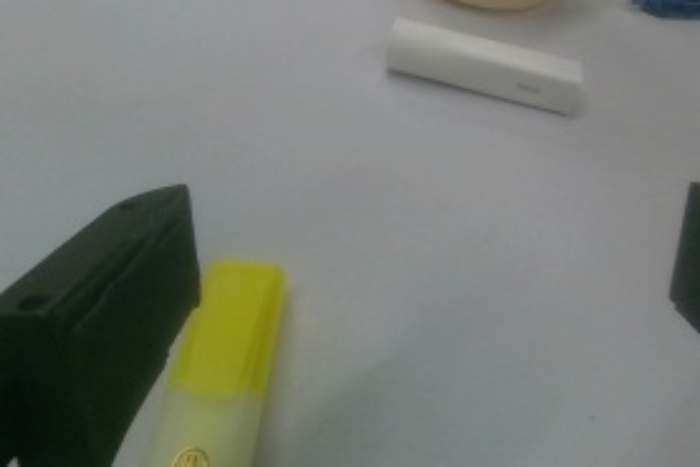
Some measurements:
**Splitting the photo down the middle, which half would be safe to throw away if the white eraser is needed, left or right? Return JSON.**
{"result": "left"}

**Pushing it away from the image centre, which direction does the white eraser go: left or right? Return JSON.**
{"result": "right"}

